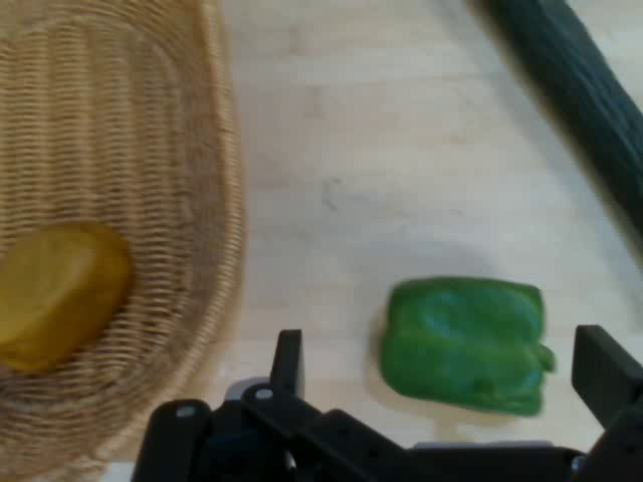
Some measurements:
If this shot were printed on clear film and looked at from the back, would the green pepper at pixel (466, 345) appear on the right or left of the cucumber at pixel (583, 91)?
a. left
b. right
b.

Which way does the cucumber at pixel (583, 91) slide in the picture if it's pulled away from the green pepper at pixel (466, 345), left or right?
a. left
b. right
b.

